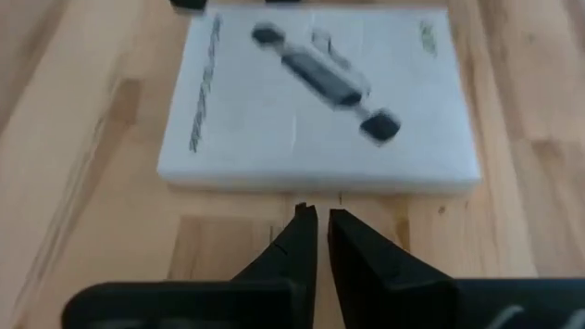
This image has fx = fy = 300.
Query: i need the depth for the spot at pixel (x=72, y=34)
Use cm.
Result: ~15.5 cm.
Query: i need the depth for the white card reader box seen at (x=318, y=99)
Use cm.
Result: ~12.1 cm.
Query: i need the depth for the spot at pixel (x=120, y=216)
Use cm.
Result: ~11.6 cm.
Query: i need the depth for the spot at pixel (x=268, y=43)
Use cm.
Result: ~13.5 cm.
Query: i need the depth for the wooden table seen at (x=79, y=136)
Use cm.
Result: ~13.1 cm.
